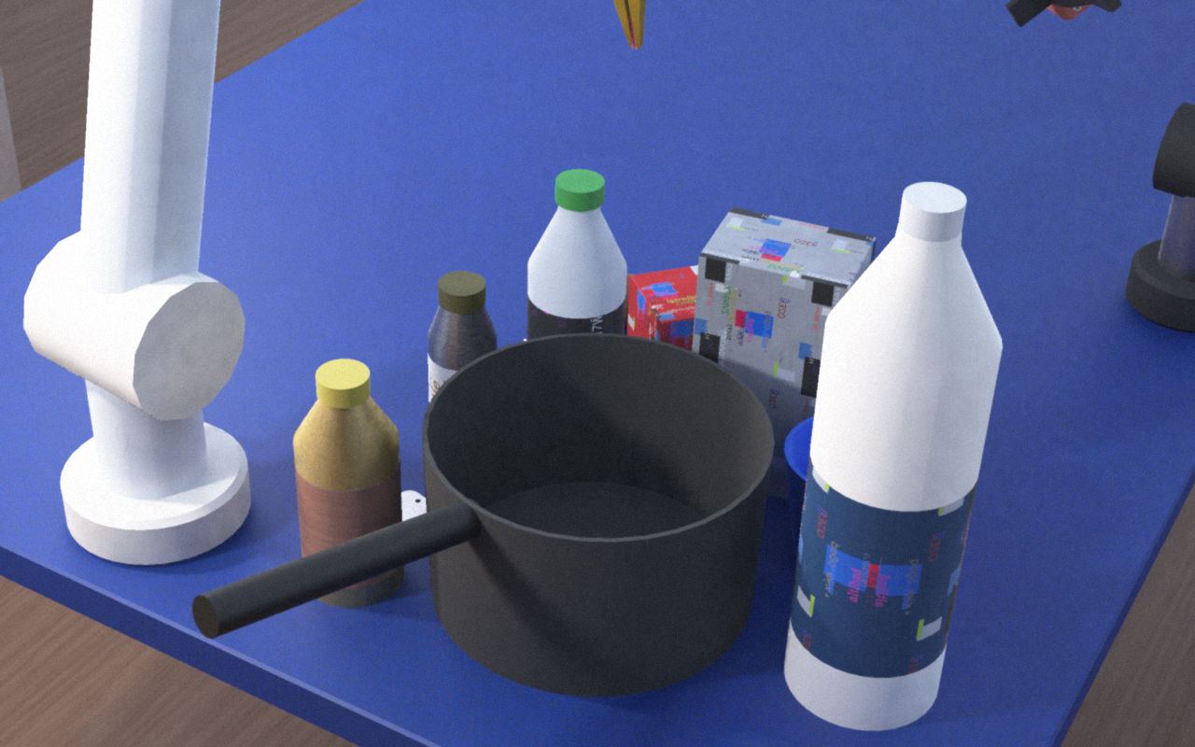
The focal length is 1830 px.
Determine whether the pot located at <575, 473> is located at a distance greater than 20 in from the camera. Return a boolean. -> true
Measure the straight-line distance from the pot located at <575, 473> to the bottle located at <347, 473>. -> around 7.8 in
If you measured from the camera, how much farther would the spot at <447, 351> be than the spot at <986, 367>? -> around 10.1 in
The bottle located at <347, 473> or the spot at <693, 289>, which one's closer? -> the bottle located at <347, 473>
